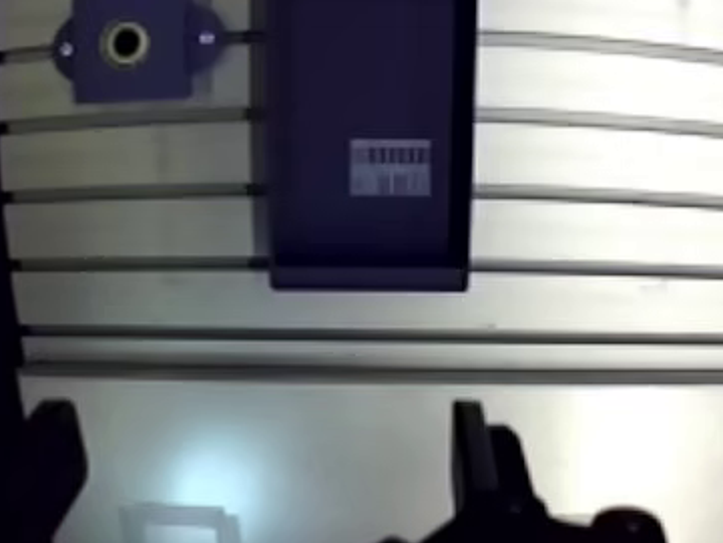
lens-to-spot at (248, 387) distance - 52.9 centimetres
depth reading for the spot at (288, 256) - 50.2 centimetres
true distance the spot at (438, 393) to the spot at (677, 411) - 17.7 centimetres
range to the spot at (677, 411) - 51.8 centimetres
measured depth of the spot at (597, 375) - 52.4 centimetres
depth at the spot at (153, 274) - 52.1 centimetres
